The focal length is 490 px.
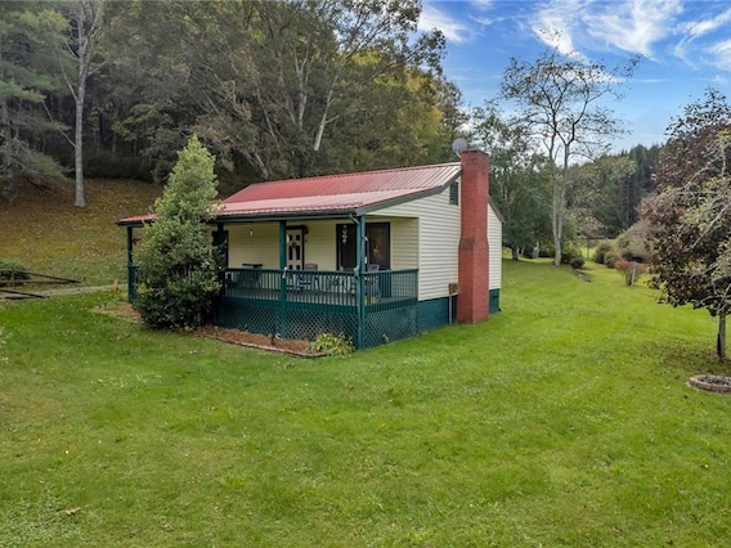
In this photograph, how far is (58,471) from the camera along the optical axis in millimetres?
5151

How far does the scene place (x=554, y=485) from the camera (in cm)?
520

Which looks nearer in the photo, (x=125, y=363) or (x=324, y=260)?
(x=125, y=363)

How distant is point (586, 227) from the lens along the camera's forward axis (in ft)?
140

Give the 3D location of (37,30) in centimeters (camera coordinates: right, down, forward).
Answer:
(-1594, -1186, 2360)

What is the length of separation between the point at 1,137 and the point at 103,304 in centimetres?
1572

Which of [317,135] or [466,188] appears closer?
[466,188]

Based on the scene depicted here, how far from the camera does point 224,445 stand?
19.4 feet

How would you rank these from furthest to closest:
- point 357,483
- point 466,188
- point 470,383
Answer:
point 466,188
point 470,383
point 357,483

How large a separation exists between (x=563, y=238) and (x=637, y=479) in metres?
35.9

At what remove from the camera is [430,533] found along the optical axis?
434 centimetres

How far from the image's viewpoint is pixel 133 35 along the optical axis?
24.4m

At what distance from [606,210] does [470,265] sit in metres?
57.6

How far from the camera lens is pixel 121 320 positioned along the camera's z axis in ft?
44.2

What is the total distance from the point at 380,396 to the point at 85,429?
13.6 ft

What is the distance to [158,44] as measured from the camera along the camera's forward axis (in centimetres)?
2430

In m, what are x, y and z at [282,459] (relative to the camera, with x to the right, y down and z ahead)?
(-0.95, 2.12, 5.58)

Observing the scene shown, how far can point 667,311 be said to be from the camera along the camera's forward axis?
19.5m

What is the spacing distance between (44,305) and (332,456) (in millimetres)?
12651

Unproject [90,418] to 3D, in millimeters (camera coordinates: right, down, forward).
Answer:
(-3736, 1968, 6607)

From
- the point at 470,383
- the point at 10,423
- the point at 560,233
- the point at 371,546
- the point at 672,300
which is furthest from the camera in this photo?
the point at 560,233

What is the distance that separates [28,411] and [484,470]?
6256 mm

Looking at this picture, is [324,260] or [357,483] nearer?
[357,483]
